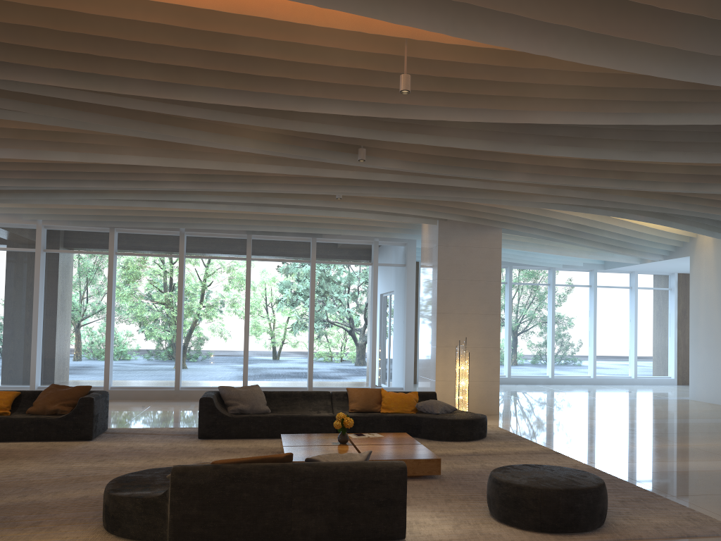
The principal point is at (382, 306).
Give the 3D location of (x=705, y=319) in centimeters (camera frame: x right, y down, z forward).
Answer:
(763, 30, 1472)

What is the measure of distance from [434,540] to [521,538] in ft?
2.18

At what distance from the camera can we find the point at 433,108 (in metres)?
5.76

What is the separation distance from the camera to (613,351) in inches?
761

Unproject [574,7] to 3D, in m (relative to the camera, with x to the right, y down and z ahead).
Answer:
(1.27, -1.97, 4.12)

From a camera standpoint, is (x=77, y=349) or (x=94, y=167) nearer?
(x=94, y=167)

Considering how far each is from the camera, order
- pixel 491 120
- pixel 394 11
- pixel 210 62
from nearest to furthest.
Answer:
1. pixel 394 11
2. pixel 210 62
3. pixel 491 120

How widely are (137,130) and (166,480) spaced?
3628 millimetres

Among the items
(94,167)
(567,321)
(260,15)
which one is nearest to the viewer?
(260,15)

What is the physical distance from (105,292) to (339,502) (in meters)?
10.2

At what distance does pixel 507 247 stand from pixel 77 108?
414 inches

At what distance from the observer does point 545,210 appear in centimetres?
1179

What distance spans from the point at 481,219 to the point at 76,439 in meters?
7.40

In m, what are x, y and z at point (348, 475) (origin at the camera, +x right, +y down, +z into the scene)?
(-0.24, 1.21, 4.47)

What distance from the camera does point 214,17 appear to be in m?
4.82

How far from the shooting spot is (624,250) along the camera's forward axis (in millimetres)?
15078

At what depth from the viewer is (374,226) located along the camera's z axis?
1301 centimetres

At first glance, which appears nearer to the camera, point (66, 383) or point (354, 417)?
point (354, 417)

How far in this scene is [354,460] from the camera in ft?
15.6

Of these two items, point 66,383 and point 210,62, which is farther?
point 66,383

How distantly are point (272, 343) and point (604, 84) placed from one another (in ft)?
31.3

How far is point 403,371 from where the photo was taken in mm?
14002

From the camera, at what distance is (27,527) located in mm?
4701
